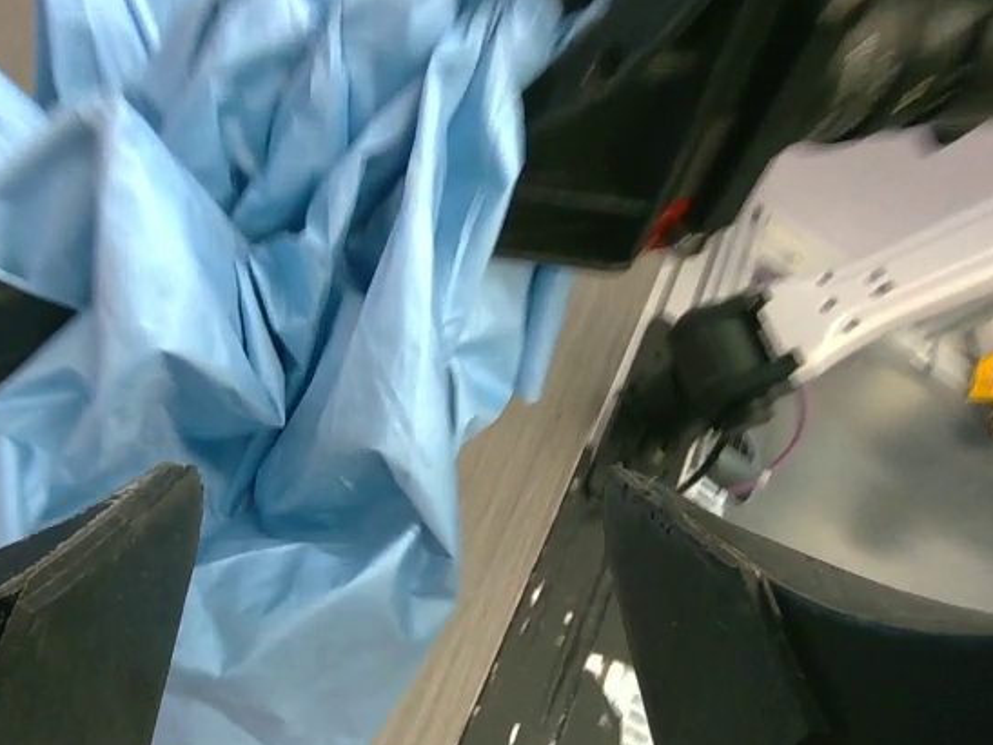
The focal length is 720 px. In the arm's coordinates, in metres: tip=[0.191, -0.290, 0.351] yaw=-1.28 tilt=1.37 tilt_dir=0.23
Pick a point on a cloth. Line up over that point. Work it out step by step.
Cloth: at (256, 169)
Going straight down, the gripper lands at: (256, 666)
Offset right in the image: about -0.037 m
Offset up in the image: about 0.081 m
Image right, in the arm's axes = (cos(yaw), sin(yaw)) = (cos(-1.28), sin(-1.28)) = (0.287, -0.958)
Image up, in the arm's axes = (-sin(yaw), cos(yaw)) = (0.958, 0.287)
Move = offset right * image right + offset up * image up = -0.037 * (0.287, -0.958) + 0.081 * (0.958, 0.287) = (0.067, 0.059) m
Target = tip + move = (0.191, -0.290) + (0.067, 0.059) = (0.258, -0.231) m
Distance to move = sqrt(0.067^2 + 0.059^2) = 0.089 m
Already lined up (within 0.02 m)? 0.089 >= 0.02, so no
